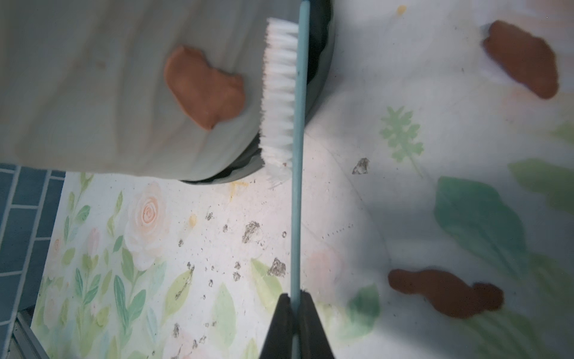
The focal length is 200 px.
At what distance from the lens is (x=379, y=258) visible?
12.5 cm

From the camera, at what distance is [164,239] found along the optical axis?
0.228 m

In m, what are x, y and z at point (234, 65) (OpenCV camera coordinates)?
(-0.030, -0.062, 0.111)

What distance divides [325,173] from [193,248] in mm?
151

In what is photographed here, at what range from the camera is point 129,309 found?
0.239 m

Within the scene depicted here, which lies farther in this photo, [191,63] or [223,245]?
[223,245]

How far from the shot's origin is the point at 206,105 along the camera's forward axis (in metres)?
0.110

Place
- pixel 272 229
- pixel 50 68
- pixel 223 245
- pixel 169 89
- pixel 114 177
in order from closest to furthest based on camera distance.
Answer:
pixel 50 68
pixel 169 89
pixel 272 229
pixel 223 245
pixel 114 177

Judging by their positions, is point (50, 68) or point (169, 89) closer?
point (50, 68)

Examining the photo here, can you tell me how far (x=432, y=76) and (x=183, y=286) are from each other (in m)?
0.264

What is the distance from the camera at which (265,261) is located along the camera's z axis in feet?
0.534

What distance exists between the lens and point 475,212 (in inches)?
4.25

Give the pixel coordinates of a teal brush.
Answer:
(279, 93)

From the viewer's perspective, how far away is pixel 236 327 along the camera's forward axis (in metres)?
0.166

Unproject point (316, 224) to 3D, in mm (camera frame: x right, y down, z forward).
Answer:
(20, 27, 147)

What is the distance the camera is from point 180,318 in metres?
0.198

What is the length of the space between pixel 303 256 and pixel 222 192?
0.099 meters

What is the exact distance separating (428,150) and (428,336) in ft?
0.318
